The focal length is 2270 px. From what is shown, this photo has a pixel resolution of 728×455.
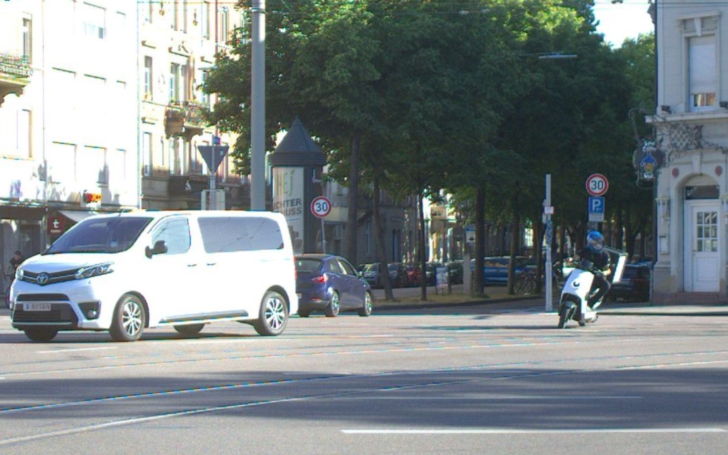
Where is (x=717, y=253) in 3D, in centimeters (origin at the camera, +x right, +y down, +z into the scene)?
(922, 67, 5969)

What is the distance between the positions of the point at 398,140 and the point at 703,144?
16441 millimetres

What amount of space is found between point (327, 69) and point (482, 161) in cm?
1372

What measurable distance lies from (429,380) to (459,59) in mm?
47069

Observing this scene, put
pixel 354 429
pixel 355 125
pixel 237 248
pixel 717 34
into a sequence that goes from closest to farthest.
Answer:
pixel 354 429, pixel 237 248, pixel 717 34, pixel 355 125

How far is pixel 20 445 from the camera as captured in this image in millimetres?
15705

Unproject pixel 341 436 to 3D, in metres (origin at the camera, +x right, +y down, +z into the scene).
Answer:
(-0.17, 1.52, 16.60)

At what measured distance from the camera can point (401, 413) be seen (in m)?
18.8

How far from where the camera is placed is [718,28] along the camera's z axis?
59282 mm

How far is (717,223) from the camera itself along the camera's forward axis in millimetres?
59712

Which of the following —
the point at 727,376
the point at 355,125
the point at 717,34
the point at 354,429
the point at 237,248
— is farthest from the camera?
the point at 355,125

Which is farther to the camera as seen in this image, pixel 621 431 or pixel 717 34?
pixel 717 34

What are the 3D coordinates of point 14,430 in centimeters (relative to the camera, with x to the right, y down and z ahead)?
(-258, 149, 1662)

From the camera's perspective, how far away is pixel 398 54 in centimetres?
6969

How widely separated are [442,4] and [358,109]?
15.3 feet

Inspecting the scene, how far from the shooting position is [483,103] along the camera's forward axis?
69579mm

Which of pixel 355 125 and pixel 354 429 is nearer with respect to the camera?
pixel 354 429

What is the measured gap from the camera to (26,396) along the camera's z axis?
2020 centimetres

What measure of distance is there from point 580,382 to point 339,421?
17.5ft

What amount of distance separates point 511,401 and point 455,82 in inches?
1937

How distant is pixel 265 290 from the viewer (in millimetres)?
33742

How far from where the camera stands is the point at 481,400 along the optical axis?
20.0 metres

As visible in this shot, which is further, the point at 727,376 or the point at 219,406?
the point at 727,376
